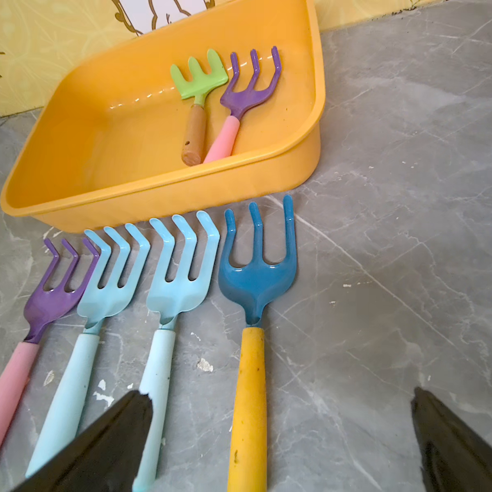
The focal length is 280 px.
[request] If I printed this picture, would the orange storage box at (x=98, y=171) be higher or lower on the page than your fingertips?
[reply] Higher.
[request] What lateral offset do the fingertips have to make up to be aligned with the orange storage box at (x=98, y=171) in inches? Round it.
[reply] 10 inches to the left.
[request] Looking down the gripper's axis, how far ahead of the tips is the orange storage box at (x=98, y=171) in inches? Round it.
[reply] Approximately 13 inches.
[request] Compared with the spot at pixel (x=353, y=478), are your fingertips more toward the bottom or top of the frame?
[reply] Top.
